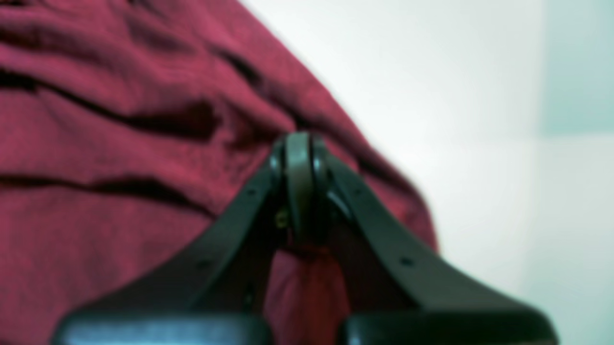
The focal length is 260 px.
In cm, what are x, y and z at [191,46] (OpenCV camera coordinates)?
(-5.8, -6.3, 13.0)

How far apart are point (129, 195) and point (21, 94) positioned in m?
0.072

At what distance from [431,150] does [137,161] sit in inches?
5.76

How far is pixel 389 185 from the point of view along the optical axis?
0.425ft

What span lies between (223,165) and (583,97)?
0.708ft

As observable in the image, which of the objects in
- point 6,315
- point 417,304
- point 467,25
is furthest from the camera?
point 467,25

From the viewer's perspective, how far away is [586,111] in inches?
6.18

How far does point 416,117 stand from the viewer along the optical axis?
14.5cm

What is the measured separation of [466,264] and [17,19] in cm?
24.8

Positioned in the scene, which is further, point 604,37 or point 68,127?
point 604,37

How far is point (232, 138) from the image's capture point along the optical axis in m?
0.125

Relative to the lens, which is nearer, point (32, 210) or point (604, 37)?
point (32, 210)

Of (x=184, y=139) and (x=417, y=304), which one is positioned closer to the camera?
(x=417, y=304)

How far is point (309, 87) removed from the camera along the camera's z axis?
0.128 m

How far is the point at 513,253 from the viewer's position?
0.137 m

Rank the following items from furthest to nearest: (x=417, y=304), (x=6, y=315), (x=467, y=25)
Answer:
(x=467, y=25) → (x=6, y=315) → (x=417, y=304)

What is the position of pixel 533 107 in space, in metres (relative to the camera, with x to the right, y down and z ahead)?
(0.132, -0.039, 0.153)

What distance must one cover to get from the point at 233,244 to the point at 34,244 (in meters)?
0.115

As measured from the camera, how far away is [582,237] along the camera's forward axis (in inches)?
5.62

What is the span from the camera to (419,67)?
0.150 metres

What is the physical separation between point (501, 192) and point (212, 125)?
156mm

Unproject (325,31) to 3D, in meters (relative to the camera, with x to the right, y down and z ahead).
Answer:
(0.010, -0.080, 0.149)

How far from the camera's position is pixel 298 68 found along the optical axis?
130 millimetres
